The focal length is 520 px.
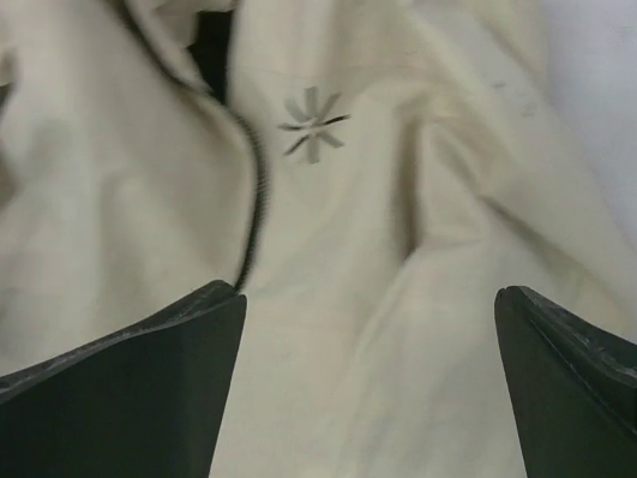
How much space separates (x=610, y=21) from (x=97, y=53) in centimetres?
33.7

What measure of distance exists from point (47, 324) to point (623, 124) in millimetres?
467

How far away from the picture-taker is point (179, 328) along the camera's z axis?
0.11 m

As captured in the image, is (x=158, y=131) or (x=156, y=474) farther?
(x=158, y=131)

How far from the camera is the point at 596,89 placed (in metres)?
0.34

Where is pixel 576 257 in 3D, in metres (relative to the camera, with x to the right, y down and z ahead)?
(0.150, 0.011, 0.288)

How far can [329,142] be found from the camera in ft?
1.28

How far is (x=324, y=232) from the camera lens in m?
0.39

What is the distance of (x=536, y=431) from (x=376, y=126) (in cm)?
29.6

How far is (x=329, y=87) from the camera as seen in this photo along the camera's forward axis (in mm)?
393

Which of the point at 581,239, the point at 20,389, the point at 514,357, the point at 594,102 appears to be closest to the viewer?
the point at 20,389

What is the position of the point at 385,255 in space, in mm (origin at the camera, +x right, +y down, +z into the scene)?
(48, 11, 364)

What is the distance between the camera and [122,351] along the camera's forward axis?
3.94 inches

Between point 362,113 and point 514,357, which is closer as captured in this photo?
point 514,357

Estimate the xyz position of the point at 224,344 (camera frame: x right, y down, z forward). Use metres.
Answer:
(-0.024, 0.027, 0.141)

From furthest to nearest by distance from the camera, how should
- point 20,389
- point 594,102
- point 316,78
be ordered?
point 316,78 > point 594,102 > point 20,389

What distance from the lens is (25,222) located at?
463mm

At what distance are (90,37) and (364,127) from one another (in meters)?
0.18

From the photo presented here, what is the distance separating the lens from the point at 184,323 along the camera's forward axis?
0.379 ft

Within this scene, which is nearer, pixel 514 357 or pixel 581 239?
pixel 514 357

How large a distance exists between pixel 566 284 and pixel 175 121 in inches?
10.66

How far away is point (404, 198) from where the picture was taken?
1.190 ft

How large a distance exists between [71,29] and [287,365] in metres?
0.26
